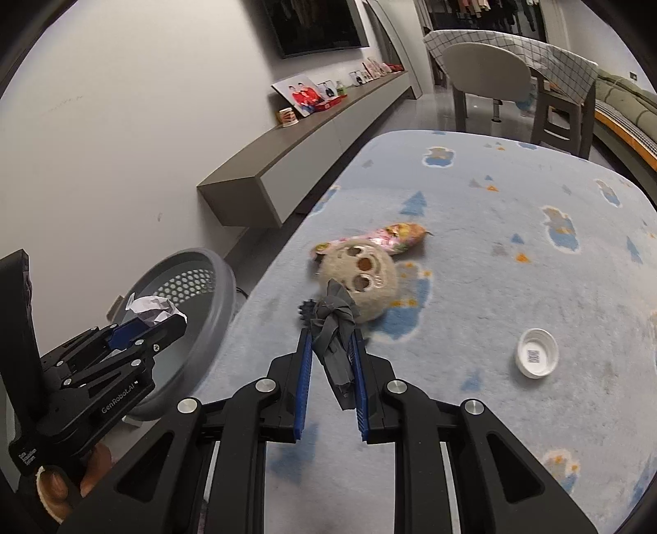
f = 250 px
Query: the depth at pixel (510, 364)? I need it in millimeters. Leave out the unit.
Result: 153
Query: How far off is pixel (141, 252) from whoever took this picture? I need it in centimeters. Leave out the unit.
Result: 65.2
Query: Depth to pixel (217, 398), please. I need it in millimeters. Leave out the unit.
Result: 201
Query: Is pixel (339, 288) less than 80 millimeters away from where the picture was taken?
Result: nope
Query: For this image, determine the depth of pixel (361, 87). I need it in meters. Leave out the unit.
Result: 1.405
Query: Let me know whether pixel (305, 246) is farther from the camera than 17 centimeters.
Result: yep
